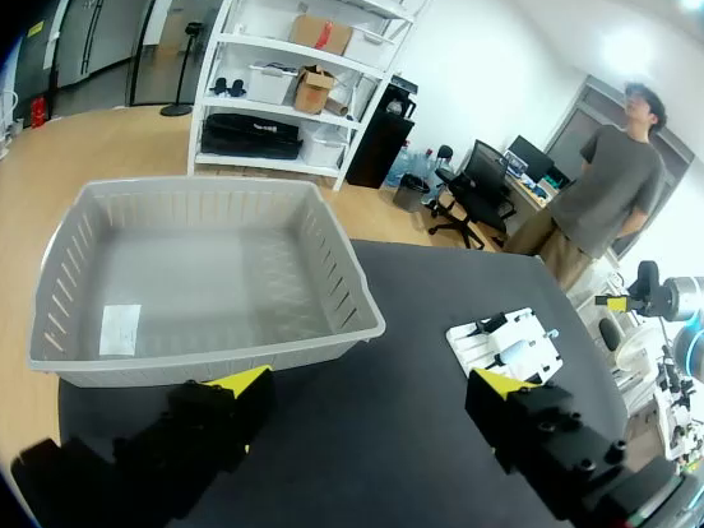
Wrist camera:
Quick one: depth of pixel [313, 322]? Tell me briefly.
From the viewpoint of this photo, pixel [313, 322] is 310 mm away.
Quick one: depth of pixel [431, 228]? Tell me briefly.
From the viewpoint of this photo, pixel [431, 228] is 2133 mm away.
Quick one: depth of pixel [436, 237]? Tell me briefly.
From the viewpoint of this photo, pixel [436, 237] is 2146 mm away.
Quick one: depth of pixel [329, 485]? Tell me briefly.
From the viewpoint of this photo, pixel [329, 485] is 179 mm away.
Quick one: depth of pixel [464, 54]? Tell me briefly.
From the viewpoint of this photo, pixel [464, 54] is 1684 mm away.
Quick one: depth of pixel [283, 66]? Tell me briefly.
From the viewpoint of this photo, pixel [283, 66] is 1403 mm away.
